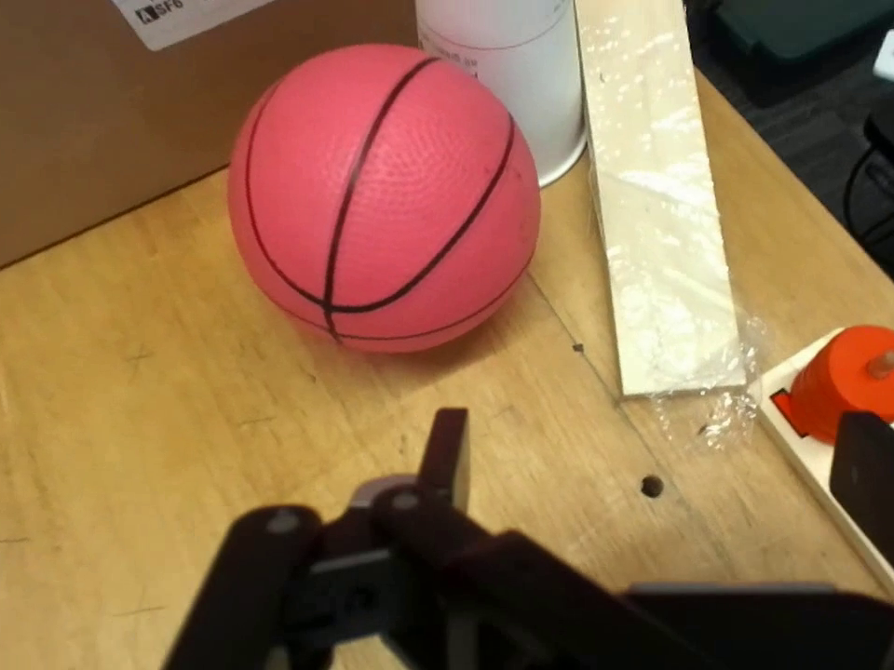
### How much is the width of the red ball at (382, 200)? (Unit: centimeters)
Around 11.1 centimeters across.

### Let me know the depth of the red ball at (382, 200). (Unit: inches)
Roughly 8.6 inches from the viewpoint.

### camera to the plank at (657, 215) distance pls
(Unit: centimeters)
Close to 31.3 centimeters.

